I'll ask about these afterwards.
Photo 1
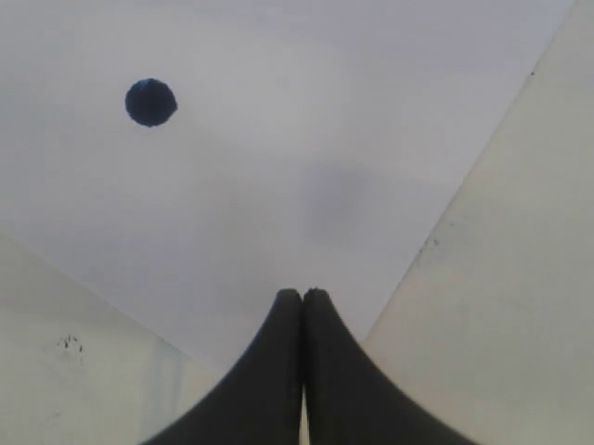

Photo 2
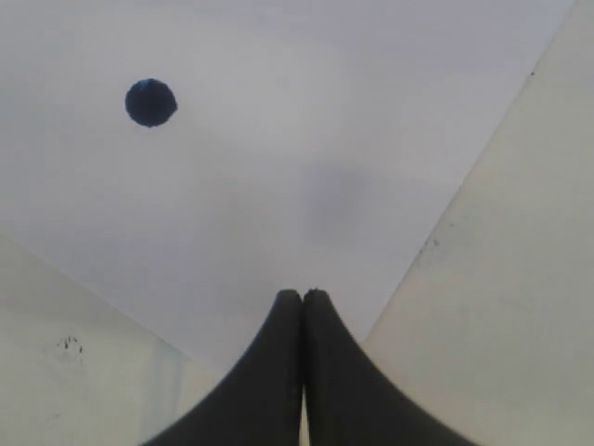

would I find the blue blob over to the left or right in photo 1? left
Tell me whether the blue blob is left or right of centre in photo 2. left
